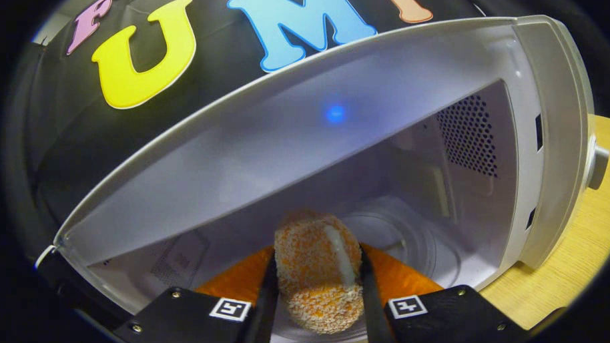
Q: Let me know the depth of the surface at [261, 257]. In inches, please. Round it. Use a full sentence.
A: From where the picture was taken, the surface at [261, 257] is about 5 in away.
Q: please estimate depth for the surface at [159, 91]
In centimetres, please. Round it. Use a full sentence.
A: The distance between the lens and the surface at [159, 91] is 37 cm.
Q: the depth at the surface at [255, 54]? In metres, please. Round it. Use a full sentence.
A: In camera coordinates, the surface at [255, 54] has a depth of 0.41 m.
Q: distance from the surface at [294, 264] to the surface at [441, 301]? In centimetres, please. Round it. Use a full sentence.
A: The actual distance between the surface at [294, 264] and the surface at [441, 301] is close to 8 cm.
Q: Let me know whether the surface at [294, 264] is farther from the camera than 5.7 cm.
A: yes
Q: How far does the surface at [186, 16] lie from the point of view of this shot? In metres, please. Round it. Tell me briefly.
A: The surface at [186, 16] sits 0.33 m from the camera.
